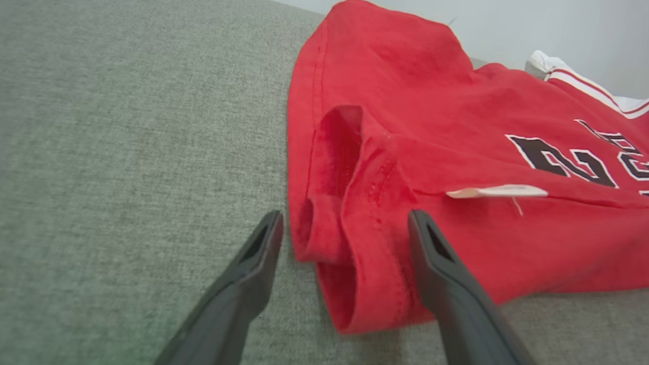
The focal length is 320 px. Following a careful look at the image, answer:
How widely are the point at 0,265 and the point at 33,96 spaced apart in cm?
7.4

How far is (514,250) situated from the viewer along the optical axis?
126mm

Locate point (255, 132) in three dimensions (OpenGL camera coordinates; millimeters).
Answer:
(-30, 22, -139)

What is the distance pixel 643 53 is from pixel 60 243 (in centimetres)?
85.3

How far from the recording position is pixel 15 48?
5.55 inches

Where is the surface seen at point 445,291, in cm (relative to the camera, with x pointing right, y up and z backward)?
(2.9, -2.6, -7.1)

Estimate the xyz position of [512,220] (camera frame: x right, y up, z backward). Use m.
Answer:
(0.090, -0.018, -0.141)

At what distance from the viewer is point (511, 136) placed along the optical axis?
0.199m

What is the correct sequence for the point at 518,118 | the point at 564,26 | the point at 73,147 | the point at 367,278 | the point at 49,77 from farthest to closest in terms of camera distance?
the point at 564,26 → the point at 518,118 → the point at 49,77 → the point at 73,147 → the point at 367,278

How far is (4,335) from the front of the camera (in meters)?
0.071

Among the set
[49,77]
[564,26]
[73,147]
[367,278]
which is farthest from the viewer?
[564,26]

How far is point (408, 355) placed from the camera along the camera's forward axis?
3.58 inches

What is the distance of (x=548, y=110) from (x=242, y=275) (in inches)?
10.64

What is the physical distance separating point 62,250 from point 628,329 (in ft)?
0.713

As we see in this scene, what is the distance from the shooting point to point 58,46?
149mm

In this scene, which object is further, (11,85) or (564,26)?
(564,26)

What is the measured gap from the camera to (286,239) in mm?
108

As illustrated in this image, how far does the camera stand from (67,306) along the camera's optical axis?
7.9 cm

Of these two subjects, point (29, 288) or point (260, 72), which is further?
point (260, 72)

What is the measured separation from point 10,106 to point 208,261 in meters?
0.100

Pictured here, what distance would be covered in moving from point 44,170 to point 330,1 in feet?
1.500

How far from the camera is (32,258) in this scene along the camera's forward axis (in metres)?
0.084
